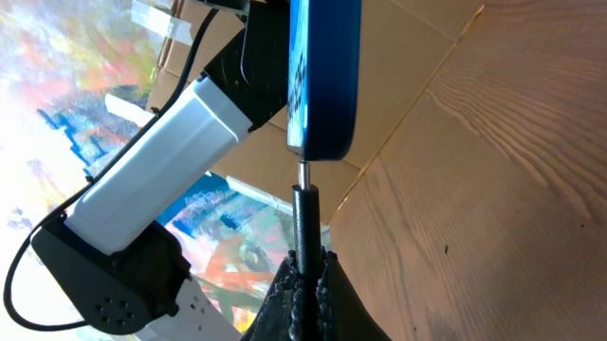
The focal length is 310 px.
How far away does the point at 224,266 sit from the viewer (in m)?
1.038

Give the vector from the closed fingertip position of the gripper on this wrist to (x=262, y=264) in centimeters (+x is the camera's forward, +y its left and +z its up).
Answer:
(94.1, 12.9, -28.8)

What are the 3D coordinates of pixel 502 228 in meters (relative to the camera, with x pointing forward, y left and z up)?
(0.375, -0.248, -0.074)

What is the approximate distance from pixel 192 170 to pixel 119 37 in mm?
724

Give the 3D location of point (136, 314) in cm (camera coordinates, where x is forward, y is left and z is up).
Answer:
(27.3, 14.7, -13.0)

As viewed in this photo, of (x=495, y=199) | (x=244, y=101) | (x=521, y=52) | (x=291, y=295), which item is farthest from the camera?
(x=521, y=52)

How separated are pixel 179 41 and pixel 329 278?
2.606 ft

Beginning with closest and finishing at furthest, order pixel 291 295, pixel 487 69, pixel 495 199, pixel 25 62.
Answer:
pixel 291 295 → pixel 495 199 → pixel 487 69 → pixel 25 62

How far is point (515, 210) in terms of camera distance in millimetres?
370

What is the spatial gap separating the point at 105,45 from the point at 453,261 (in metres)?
0.908

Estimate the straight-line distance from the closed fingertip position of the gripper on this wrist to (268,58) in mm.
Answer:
162

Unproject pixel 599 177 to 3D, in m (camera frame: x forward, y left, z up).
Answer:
(0.300, -0.294, -0.008)

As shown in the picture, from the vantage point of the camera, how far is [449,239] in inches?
17.72

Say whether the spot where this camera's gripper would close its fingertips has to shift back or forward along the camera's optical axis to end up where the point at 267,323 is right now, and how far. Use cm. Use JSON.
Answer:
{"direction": "back", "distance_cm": 3.7}

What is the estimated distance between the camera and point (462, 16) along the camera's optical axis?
0.675 metres

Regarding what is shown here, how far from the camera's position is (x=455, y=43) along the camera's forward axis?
0.700 m

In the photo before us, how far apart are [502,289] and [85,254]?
1.367 feet

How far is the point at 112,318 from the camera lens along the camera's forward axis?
26.8cm

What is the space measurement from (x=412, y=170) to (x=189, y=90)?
1.708ft

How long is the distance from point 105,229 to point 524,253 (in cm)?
41.9

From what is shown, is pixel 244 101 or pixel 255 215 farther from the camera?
pixel 255 215

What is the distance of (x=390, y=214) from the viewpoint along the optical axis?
2.095 feet

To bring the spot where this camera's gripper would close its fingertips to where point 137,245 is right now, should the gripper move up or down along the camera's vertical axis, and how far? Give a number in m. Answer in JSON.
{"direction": "down", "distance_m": 0.037}

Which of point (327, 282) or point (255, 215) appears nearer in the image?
point (327, 282)

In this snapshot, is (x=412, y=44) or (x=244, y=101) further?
(x=412, y=44)

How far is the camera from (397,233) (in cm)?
58.2

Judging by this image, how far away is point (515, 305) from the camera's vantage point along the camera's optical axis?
31.9 centimetres
